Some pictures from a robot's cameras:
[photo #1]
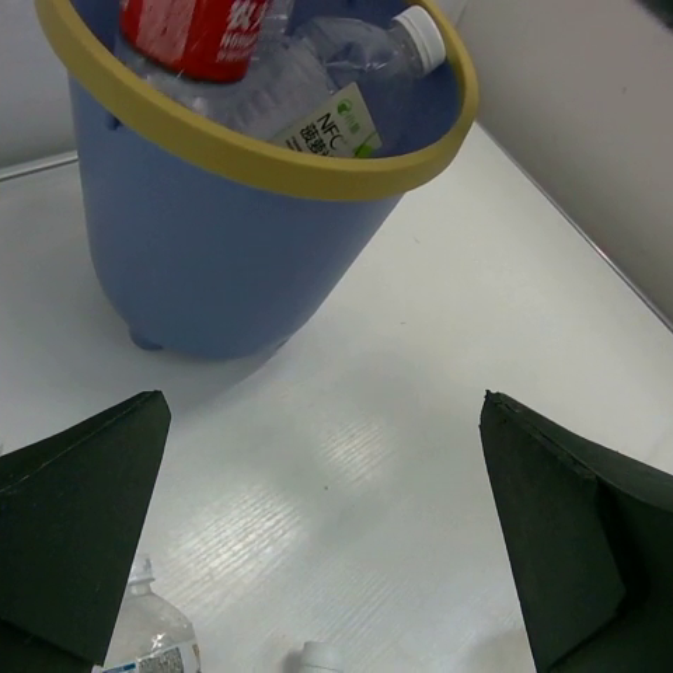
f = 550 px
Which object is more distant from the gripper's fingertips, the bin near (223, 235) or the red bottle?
The red bottle.

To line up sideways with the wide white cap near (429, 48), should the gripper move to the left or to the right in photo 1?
Right.

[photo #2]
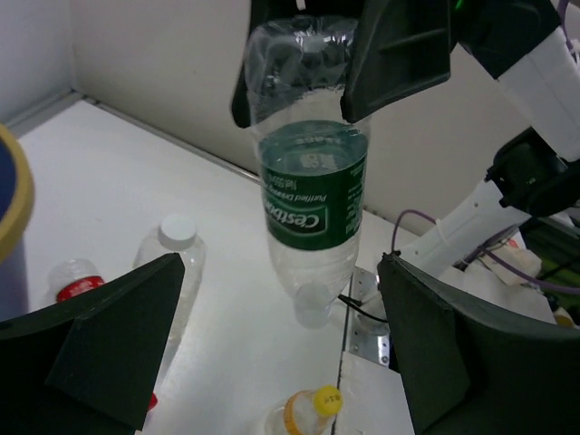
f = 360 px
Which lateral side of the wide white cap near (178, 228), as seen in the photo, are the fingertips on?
Right.

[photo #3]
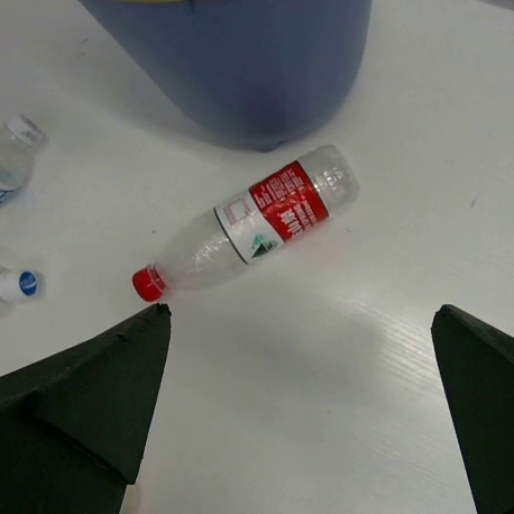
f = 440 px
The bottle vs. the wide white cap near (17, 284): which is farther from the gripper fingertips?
The wide white cap.

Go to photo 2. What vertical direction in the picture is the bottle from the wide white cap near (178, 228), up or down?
Down.

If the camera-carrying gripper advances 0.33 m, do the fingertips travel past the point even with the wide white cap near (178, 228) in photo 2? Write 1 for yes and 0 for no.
1

